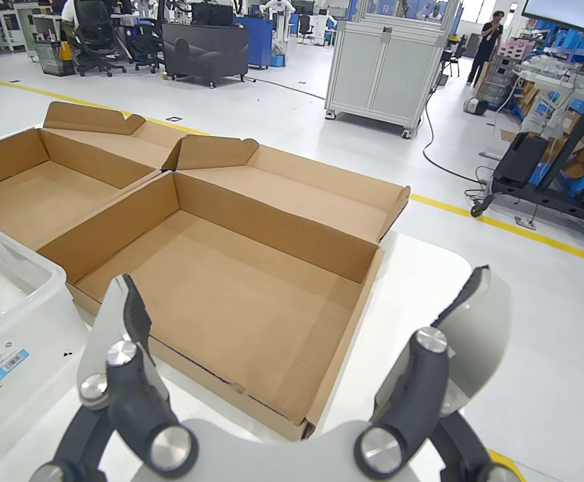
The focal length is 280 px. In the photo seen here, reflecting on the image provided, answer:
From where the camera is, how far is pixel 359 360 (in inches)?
11.37

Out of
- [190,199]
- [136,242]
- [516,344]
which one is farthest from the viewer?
[516,344]

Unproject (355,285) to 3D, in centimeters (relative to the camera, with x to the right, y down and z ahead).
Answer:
(8.2, 6.0, 36.9)

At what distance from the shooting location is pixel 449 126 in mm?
2807

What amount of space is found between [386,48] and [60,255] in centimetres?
248.7

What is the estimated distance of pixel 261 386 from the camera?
259 millimetres

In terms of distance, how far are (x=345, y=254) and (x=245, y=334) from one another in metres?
0.158

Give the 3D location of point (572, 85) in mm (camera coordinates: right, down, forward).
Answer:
(1542, -859, 1440)

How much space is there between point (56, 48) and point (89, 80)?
0.598 meters

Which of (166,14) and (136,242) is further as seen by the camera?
(166,14)

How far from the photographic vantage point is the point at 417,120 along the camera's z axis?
2291 millimetres

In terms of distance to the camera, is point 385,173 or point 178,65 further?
point 178,65

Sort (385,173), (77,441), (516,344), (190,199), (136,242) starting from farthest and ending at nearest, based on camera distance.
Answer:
1. (385,173)
2. (516,344)
3. (190,199)
4. (136,242)
5. (77,441)

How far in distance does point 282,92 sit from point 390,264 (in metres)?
3.260

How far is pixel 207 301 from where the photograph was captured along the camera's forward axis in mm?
329

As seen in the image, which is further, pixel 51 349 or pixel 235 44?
pixel 235 44

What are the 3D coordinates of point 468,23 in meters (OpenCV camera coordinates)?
(2.755, -3.412, 4.261)

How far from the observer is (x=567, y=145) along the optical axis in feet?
4.833

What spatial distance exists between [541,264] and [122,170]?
181.3cm

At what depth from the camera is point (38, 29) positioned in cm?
308.0

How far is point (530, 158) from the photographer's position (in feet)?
4.985

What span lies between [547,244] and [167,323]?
1983mm

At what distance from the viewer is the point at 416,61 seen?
2042 millimetres
